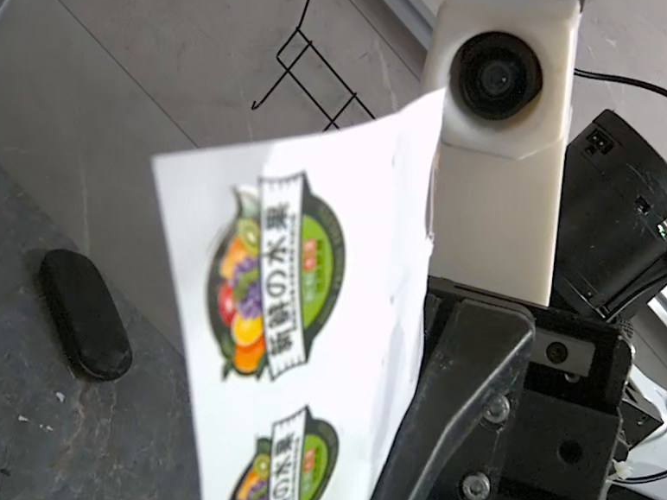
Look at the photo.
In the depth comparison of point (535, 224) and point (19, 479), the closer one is point (535, 224).
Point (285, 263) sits 6.8 cm from the camera.
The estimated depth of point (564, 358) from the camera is 16.2 cm.
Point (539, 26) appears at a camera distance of 13.0 cm.
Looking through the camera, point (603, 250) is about 21.6 cm away.
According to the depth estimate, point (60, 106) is 78.7 cm from the camera.
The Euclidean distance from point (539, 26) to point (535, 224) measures 4.6 cm.
